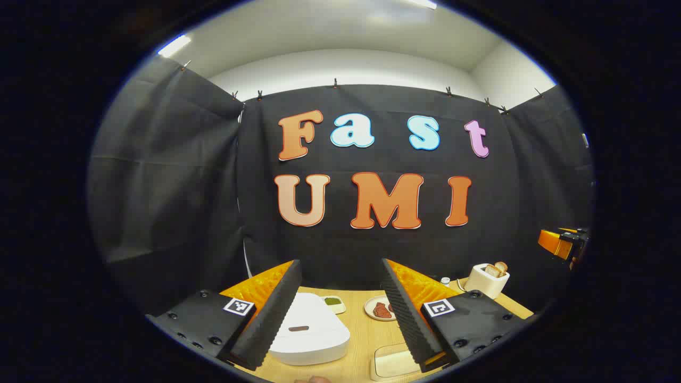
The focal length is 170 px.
Looking through the camera, the spot at pixel (414, 298) is about 8 cm away.
The scene depth at the spot at pixel (479, 166) is 74 cm.
The distance between the lens and the spot at pixel (376, 122) is 82 cm.
Comparing the spot at pixel (230, 271) with the spot at pixel (323, 320), the object at greater depth is the spot at pixel (230, 271).
From the viewpoint of this photo, the spot at pixel (332, 218) is 85 cm away.
